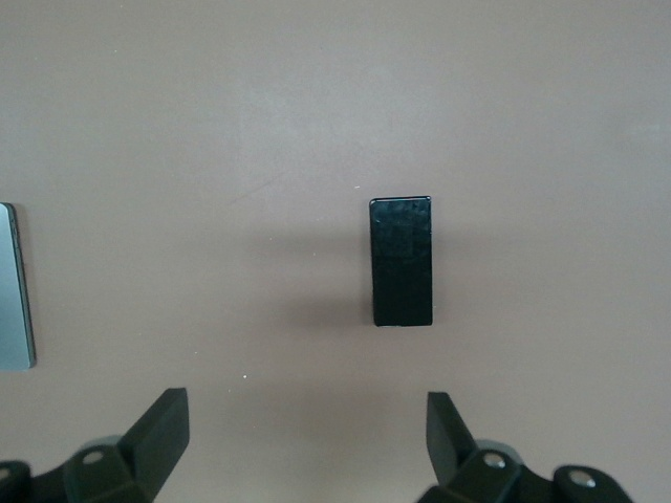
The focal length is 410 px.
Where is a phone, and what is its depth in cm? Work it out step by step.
Position in the image: (17, 346)
Edge pixels: (17, 233), (17, 369)
Apparent size = 369 − 233 = 136 px
Physical size ≈ 17.5 cm
Depth = focal length × physical size ÷ apparent size = 410 × 17.5 ÷ 136 = 52.8 cm
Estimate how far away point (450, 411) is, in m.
0.130
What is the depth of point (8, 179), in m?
0.475
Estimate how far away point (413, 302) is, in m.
0.490
